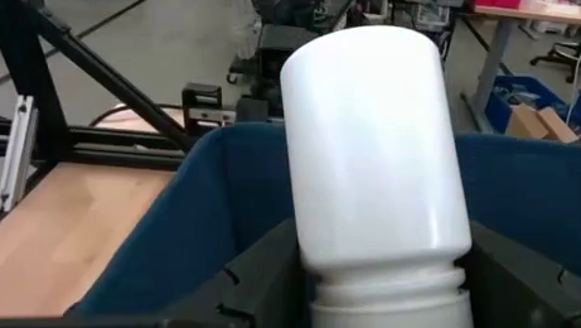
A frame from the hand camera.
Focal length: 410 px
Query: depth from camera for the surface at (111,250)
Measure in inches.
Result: 19.9 inches
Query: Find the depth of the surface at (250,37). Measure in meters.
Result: 2.813 meters
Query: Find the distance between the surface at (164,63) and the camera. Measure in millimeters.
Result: 2935 millimeters
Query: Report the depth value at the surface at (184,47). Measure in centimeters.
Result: 319.6 centimeters
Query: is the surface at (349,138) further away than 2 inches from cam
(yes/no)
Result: yes
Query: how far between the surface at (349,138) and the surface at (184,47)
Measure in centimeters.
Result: 333.2 centimeters
